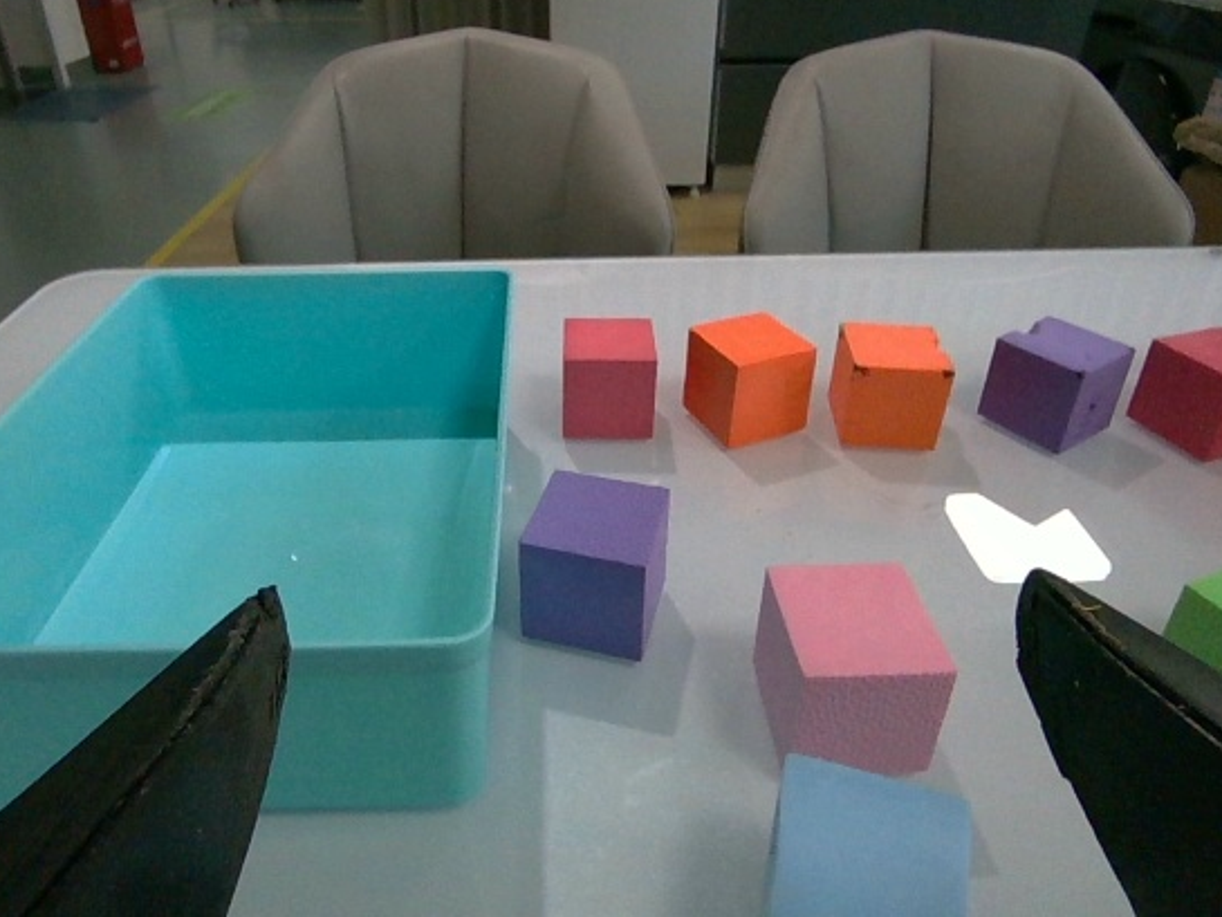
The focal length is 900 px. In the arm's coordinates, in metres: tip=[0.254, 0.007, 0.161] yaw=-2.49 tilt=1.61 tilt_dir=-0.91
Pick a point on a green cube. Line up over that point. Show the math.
Green cube: at (1216, 619)
Spot straight below the gripper: below the picture
Gap right in the picture ≈ 0.271 m
Gap up in the picture ≈ 0.197 m
Picture right, in the arm's axes = (cos(yaw), sin(yaw)) = (cos(-2.49), sin(-2.49)) = (-0.795, -0.606)
Picture up, in the arm's axes = (-sin(yaw), cos(yaw)) = (0.606, -0.795)
Move = gap right × picture right + gap up × picture up = 0.271 × (-0.795, -0.606) + 0.197 × (0.606, -0.795) = (-0.096, -0.321) m
Target = tip + move = (0.254, 0.007) + (-0.096, -0.321) = (0.158, -0.314) m
Length of the move = √((-0.096)² + (-0.321)²) = 0.335 m
Lined up before the move (within 0.02 m)? 0.335 ≥ 0.02, so no
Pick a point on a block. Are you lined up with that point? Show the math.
Block: at (853, 660)
Spot straight below the gripper: below the picture
Gap right in the picture ≈ 0.114 m
Gap up in the picture ≈ 0.171 m
Picture right, in the arm's axes = (cos(yaw), sin(yaw)) = (cos(-2.49), sin(-2.49)) = (-0.795, -0.606)
Picture up, in the arm's axes = (-sin(yaw), cos(yaw)) = (0.606, -0.795)
Move = gap right × picture right + gap up × picture up = 0.114 × (-0.795, -0.606) + 0.171 × (0.606, -0.795) = (0.013, -0.205) m
Target = tip + move = (0.254, 0.007) + (0.013, -0.205) = (0.267, -0.198) m
Length of the move = √(0.013² + (-0.205)²) = 0.205 m
Lined up (within 0.02 m)? 0.205 ≥ 0.02, so no
